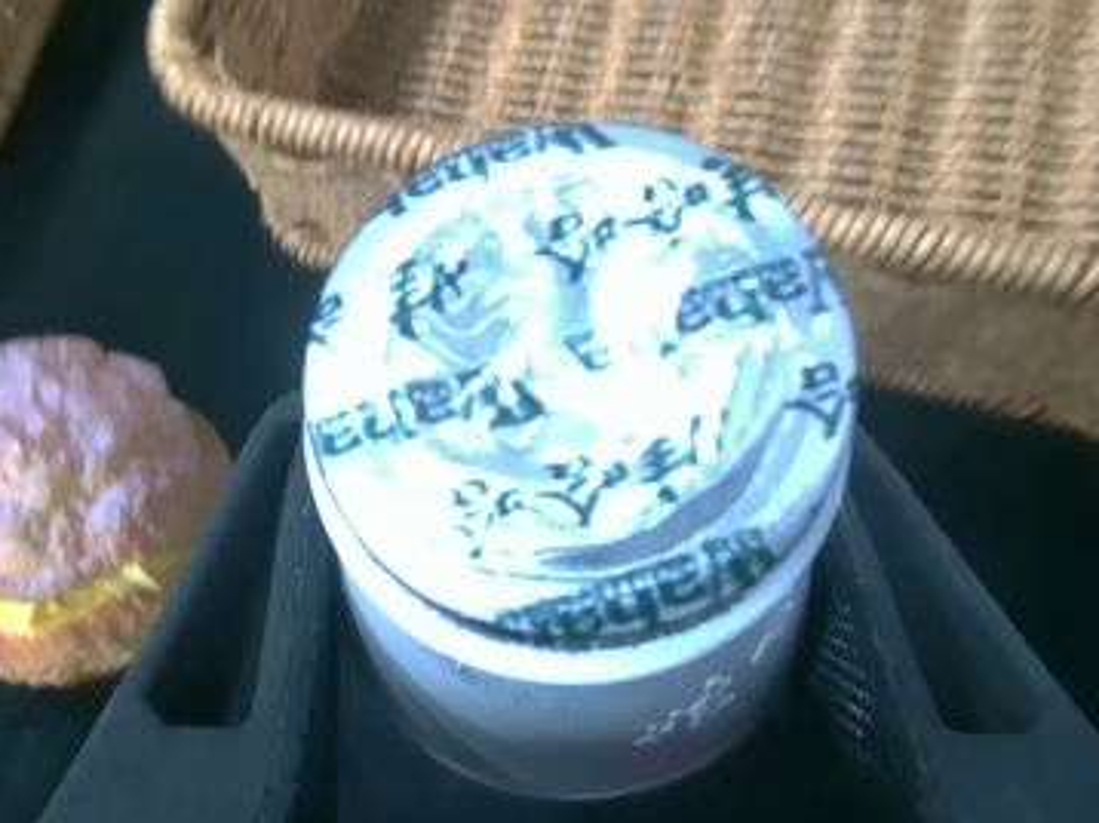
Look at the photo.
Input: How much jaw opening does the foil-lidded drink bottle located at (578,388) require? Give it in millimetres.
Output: 44 millimetres
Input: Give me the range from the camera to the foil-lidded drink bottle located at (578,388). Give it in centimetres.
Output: 8.2 centimetres
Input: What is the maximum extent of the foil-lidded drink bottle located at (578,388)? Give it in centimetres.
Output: 6.5 centimetres
